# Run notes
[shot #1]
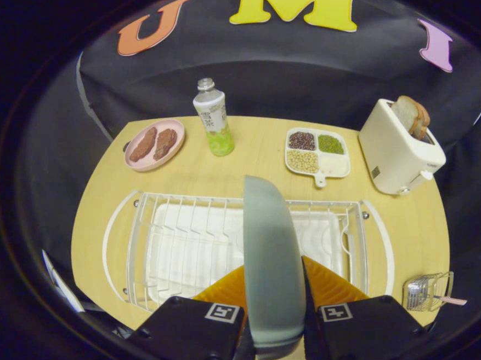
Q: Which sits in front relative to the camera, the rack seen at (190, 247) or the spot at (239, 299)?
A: spot at (239, 299)
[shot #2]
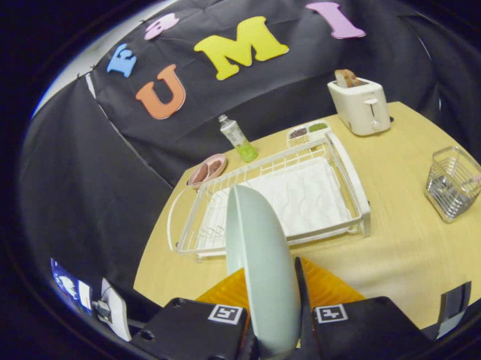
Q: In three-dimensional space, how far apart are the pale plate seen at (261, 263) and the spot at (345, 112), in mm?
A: 532
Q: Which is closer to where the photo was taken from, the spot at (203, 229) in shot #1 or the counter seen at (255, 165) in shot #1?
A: spot at (203, 229) in shot #1
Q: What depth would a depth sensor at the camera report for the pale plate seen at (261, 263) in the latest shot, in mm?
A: 84
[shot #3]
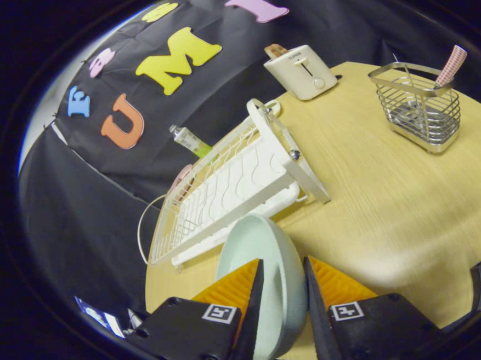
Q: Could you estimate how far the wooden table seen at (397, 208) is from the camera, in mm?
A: 109
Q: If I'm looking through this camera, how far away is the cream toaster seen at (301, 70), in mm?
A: 323
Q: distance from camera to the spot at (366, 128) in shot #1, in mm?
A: 351
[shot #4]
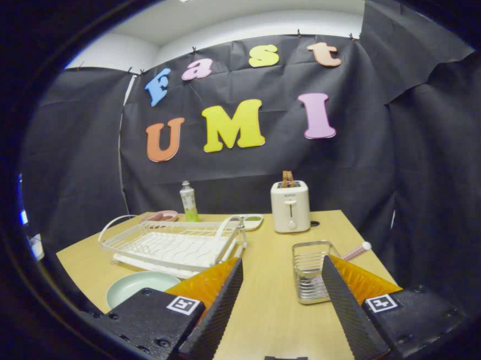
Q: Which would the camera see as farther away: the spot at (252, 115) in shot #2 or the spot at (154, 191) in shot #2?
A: spot at (154, 191) in shot #2
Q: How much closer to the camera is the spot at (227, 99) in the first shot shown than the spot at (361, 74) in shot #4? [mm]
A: 126
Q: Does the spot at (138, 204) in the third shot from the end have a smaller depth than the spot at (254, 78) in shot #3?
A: No.
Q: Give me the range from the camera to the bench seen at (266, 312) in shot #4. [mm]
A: 188
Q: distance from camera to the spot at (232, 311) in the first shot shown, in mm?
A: 61
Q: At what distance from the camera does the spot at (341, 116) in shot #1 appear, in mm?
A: 511
